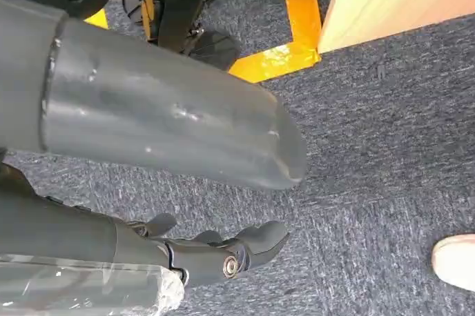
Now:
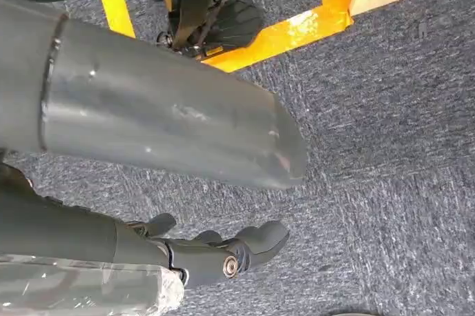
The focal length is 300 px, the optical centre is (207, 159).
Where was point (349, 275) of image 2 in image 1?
[313, 299]
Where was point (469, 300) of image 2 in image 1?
out of view
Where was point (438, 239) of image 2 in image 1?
[394, 265]
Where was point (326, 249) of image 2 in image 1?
[292, 273]
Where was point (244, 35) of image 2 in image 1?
[220, 63]
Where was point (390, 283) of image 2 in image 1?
[351, 307]
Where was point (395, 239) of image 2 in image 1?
[356, 264]
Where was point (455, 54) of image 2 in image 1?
[408, 94]
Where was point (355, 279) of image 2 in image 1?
[318, 303]
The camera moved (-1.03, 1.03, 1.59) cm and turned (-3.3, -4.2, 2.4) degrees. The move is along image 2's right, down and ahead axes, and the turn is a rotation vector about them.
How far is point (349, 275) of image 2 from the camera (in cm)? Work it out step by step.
Match in image 1: (313, 299)
Lens distortion: small
With the camera's turn undone = (313, 299) rotated by (3.3, 4.2, -2.4) degrees = (341, 277)
Parallax in x = 341 - 349 = -8 px, too small to triangulate
Depth by eye: about 62.8 cm
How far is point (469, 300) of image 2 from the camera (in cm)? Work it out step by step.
Match in image 1: out of view, so can't triangulate
Depth by eye: about 56.7 cm
